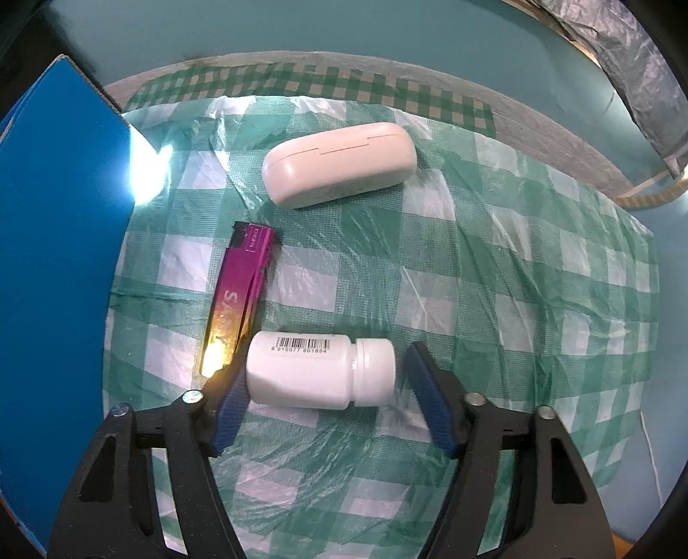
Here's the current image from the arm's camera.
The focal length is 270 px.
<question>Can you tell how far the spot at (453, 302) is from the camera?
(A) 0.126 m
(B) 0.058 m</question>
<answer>(A) 0.126 m</answer>
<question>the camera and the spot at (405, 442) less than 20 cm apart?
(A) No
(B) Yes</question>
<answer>(B) Yes</answer>
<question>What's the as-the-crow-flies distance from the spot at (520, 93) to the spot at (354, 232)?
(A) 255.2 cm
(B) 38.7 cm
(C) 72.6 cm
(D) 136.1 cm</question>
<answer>(C) 72.6 cm</answer>
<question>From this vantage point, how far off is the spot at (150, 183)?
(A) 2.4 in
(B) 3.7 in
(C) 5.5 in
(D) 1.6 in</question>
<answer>(C) 5.5 in</answer>
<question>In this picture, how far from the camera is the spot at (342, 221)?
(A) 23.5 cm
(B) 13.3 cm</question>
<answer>(B) 13.3 cm</answer>
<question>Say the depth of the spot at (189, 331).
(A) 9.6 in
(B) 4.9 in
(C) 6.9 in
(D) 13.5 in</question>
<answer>(B) 4.9 in</answer>
